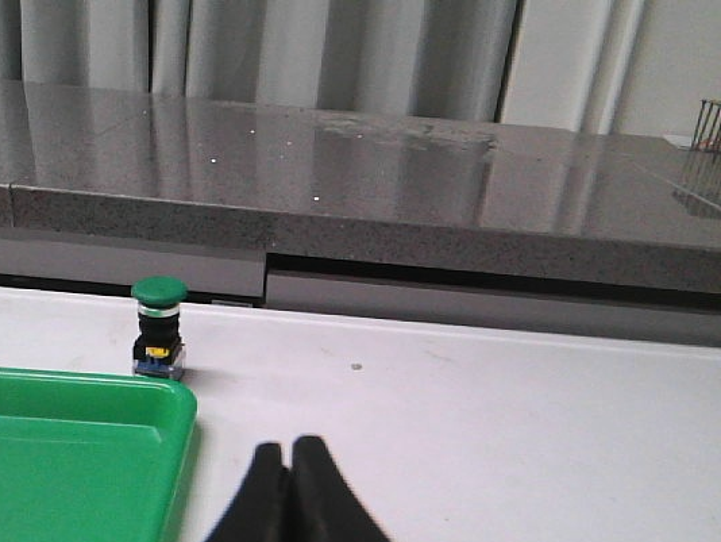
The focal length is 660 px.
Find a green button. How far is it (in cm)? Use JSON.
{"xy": [155, 291], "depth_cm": 46.7}
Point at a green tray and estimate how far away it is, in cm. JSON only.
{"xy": [16, 489], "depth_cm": 38.7}
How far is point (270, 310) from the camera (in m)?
0.628
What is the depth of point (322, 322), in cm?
61.5
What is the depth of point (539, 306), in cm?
62.1
